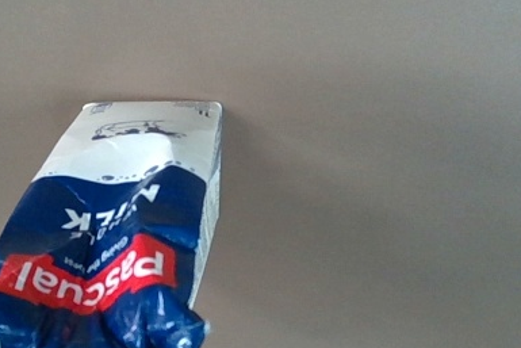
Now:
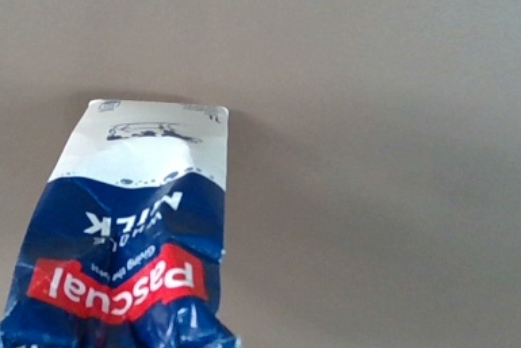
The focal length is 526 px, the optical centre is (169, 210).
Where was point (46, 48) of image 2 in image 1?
[35, 46]
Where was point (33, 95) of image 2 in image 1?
[22, 97]
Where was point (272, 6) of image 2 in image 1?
[281, 0]
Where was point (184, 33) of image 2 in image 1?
[185, 29]
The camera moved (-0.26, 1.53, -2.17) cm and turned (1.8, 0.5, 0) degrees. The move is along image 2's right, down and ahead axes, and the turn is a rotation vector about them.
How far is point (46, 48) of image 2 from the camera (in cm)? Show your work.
In image 1: (35, 46)
Lens distortion: small
Corrected for the turn = (35, 46) rotated by (-1.8, -0.5, 0) degrees = (31, 64)
Parallax in y = 64 - 48 = 16 px
Pixels from centre = 64 - 210 = -146 px
Depth = (focal length * move down - pixels from centre * move ahead) / parallax = (526 * 1.53 - (-146) * (-2.17)) / 16 = (804.78 - 316.82) / 16 = 487.96 / 16 = 30.5 cm
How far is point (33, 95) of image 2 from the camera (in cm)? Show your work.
In image 1: (22, 97)
Lens distortion: small
Corrected for the turn = (22, 97) rotated by (-1.8, -0.5, 0) degrees = (18, 114)
Parallax in y = 114 - 95 = 19 px
Pixels from centre = 114 - 210 = -96 px
Depth = (focal length * move down - pixels from centre * move ahead) / parallax = (526 * 1.53 - (-96) * (-2.17)) / 19 = (804.78 - 208.32) / 19 = 596.46 / 19 = 31.4 cm
